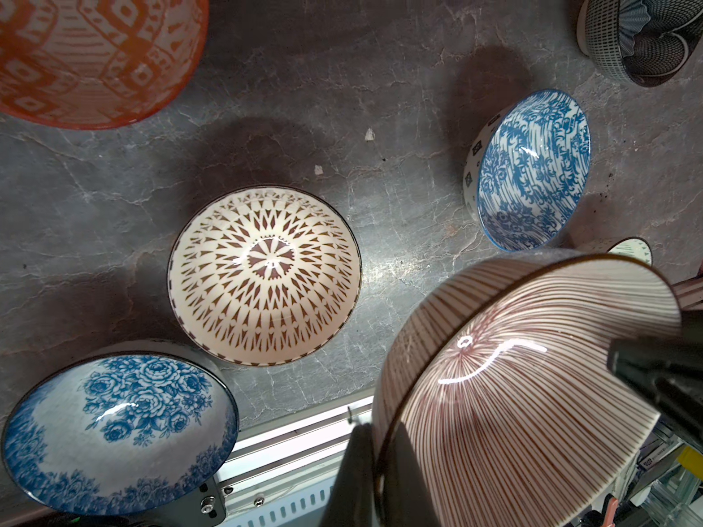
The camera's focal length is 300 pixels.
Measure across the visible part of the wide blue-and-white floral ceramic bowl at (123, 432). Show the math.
Real size ≈ 10.1 cm
Edge pixels: (103, 355), (136, 511)
Size in the image = √((136 - 103)² + (511 - 355)²) = 159 px
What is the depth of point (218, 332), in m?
0.195
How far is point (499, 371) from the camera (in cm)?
14.6
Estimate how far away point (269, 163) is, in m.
0.217
